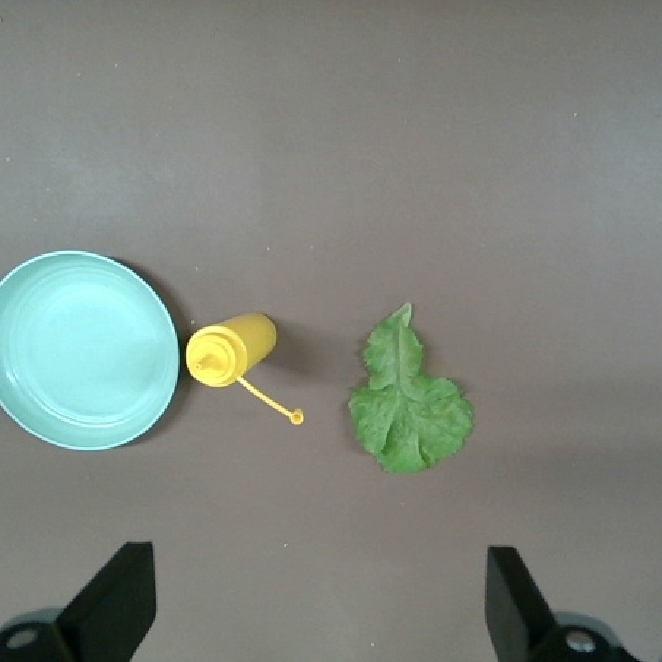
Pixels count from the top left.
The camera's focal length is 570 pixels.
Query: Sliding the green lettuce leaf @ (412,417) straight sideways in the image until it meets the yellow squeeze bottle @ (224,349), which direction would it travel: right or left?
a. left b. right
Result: a
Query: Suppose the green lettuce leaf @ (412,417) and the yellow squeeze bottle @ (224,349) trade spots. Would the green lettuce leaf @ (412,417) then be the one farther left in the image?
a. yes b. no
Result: a
